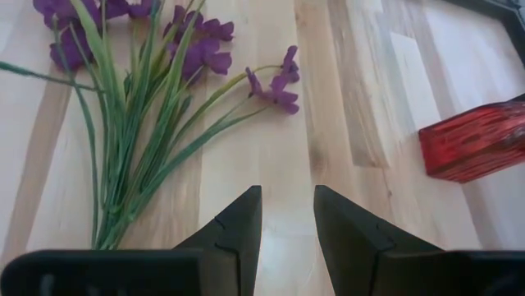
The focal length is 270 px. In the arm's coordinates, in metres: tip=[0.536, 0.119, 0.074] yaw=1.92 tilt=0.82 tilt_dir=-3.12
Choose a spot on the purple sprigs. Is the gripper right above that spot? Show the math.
Purple sprigs: at (148, 90)
Where the gripper would land: (238, 221)
Gap right in the picture ≈ -0.072 m
Gap up in the picture ≈ 0.088 m
Picture right, in the arm's axes = (cos(yaw), sin(yaw)) = (cos(1.92), sin(1.92)) = (-0.342, 0.940)
Picture up, in the arm's axes = (-sin(yaw), cos(yaw)) = (-0.940, -0.342)
Move = gap right × picture right + gap up × picture up = -0.072 × (-0.342, 0.940) + 0.088 × (-0.940, -0.342) = (-0.058, -0.098) m
Target = tip + move = (0.536, 0.119) + (-0.058, -0.098) = (0.478, 0.021) m
Distance to move = √((-0.058)² + (-0.098)²) = 0.114 m
Lined up (within 0.02 m)? 0.114 ≥ 0.02, so no
